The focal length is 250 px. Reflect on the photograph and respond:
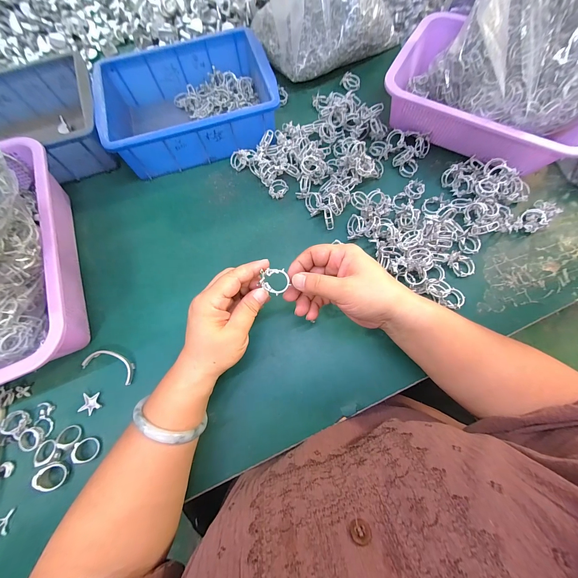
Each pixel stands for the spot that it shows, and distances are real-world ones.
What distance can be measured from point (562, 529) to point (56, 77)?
2.405ft

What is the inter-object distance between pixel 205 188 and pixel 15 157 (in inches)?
9.15

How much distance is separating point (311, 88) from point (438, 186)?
276 millimetres

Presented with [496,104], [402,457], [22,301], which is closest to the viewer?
[402,457]

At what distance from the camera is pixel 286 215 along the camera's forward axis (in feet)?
1.182

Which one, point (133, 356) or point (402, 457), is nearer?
point (402, 457)

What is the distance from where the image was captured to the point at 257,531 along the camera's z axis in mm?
170

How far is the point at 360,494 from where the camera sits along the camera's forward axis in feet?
0.575

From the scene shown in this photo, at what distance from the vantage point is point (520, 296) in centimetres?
31.1

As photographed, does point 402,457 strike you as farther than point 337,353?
No

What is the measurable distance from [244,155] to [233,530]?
42.2cm

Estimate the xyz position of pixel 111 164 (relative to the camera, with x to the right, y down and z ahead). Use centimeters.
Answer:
(-27.6, -19.4, 38.6)

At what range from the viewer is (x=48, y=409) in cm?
28.6

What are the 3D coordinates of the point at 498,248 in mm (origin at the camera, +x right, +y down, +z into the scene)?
(278, -53, 330)

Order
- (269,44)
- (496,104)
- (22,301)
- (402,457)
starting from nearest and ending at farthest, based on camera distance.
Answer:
(402,457) < (22,301) < (496,104) < (269,44)

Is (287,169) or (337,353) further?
(287,169)

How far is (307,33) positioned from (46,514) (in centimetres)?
70.8

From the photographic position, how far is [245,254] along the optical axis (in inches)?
13.46

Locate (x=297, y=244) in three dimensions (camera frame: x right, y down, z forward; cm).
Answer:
(1.2, -6.1, 34.2)

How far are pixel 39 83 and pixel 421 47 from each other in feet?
1.931

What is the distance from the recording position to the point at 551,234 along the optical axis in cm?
33.4

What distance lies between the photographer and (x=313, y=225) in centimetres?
35.3

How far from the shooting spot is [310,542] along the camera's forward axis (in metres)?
0.157
